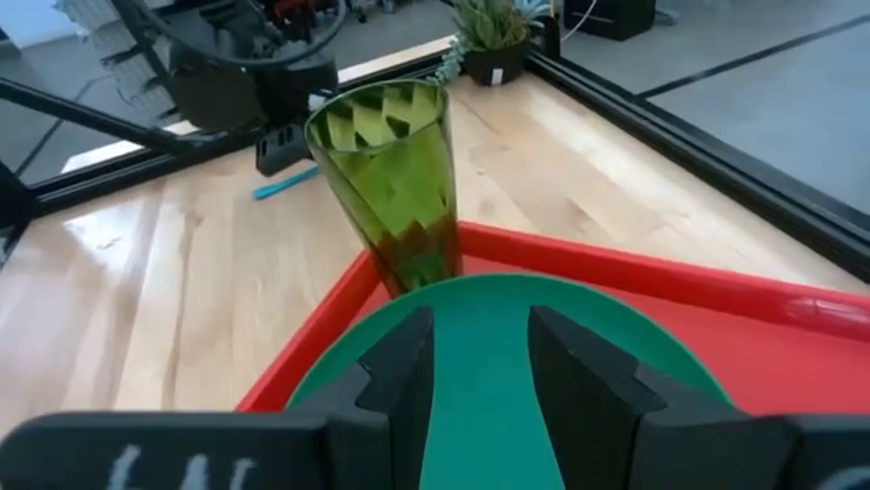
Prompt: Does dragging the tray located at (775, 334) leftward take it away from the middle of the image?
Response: no

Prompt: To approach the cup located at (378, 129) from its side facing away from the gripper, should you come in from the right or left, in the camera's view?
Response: left

